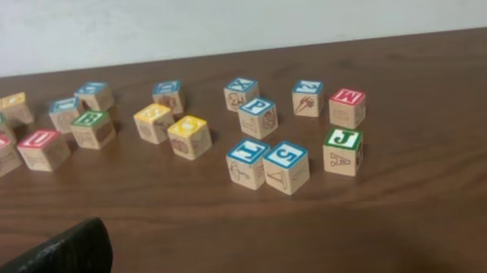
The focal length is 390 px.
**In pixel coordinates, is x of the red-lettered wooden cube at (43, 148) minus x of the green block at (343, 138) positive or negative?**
negative

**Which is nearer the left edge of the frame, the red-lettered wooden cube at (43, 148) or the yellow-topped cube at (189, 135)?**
the red-lettered wooden cube

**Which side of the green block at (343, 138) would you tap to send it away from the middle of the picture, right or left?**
left

